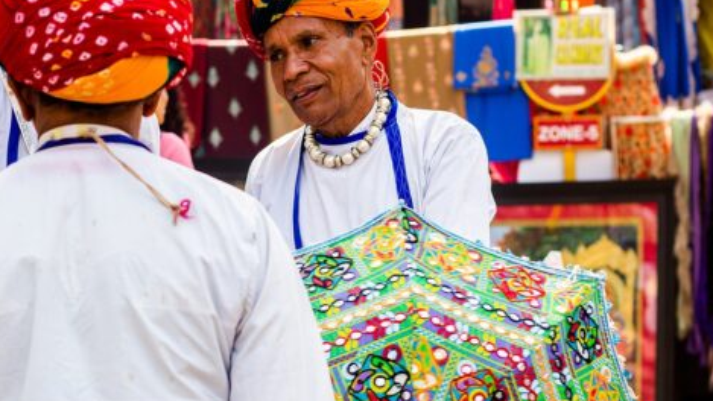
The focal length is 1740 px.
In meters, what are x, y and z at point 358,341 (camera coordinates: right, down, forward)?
(0.00, 0.27, 3.30)

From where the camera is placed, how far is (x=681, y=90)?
495 inches

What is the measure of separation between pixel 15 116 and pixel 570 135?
6359 millimetres

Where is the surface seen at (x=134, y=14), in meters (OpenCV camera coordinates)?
(-0.32, -0.27, 2.48)

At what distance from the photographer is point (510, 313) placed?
3.39 meters

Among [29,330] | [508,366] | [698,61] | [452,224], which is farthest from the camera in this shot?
[698,61]

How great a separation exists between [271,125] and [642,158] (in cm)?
228

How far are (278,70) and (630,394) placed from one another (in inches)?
50.8

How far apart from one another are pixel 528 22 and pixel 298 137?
6350mm

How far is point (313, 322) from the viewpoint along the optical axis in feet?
8.52

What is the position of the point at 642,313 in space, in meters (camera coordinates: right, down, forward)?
(1.74, 0.69, 10.70)

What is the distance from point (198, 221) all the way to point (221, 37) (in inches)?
391

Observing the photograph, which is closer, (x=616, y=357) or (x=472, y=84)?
(x=616, y=357)

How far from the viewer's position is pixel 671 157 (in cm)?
1070

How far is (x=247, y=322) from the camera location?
2493mm

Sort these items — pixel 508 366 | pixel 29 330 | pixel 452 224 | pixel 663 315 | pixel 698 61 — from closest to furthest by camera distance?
pixel 29 330 < pixel 508 366 < pixel 452 224 < pixel 663 315 < pixel 698 61

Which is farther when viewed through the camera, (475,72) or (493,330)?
(475,72)

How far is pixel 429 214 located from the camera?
13.6 feet

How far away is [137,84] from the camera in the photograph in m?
2.52

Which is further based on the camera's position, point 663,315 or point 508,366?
point 663,315

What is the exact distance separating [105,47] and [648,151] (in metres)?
8.52

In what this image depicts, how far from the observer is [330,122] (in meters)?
4.31

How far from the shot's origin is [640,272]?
35.2 ft
